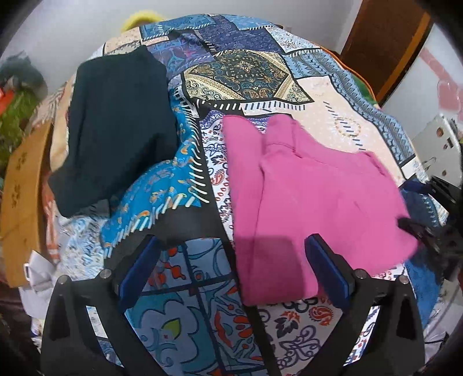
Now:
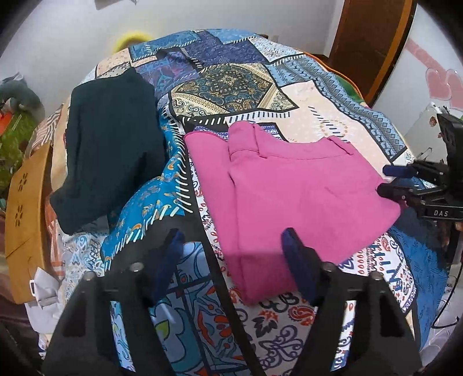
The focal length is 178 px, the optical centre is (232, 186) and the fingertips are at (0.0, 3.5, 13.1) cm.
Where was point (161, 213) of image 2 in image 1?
[174, 201]
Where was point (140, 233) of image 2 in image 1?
[147, 221]
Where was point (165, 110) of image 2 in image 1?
[177, 91]
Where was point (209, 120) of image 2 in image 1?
[224, 105]
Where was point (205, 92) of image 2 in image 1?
[221, 75]
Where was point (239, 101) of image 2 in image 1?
[255, 89]
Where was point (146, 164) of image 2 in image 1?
[156, 146]
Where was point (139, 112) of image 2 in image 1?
[150, 91]
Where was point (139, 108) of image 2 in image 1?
[149, 87]
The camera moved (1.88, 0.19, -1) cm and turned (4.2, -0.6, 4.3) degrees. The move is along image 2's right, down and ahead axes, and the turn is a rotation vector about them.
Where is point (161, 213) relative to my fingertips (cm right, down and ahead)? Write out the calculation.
Same point in image 1: (174, 201)
Lens distortion: too large to triangulate
Depth by eye ~ 14.2 cm
Right of the camera ~ -6.0 cm
Down from the camera ~ 2.3 cm
Offset = (right, down, depth) - fingertips = (-6.0, 2.3, 14.2) - (0.0, 3.5, 13.1) = (-6.0, -1.2, 1.1) cm
Would the fingertips close on that exact spot? no
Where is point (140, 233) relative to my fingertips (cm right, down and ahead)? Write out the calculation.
Same point in image 1: (147, 221)
Lens distortion: too large to triangulate
Depth by eye ~ 15.4 cm
Right of the camera ~ -9.0 cm
Down from the camera ~ 4.6 cm
Offset = (right, down, depth) - fingertips = (-9.0, 4.6, 15.4) - (0.0, 3.5, 13.1) = (-9.0, 1.1, 2.3) cm
Would the fingertips close on that exact spot? no
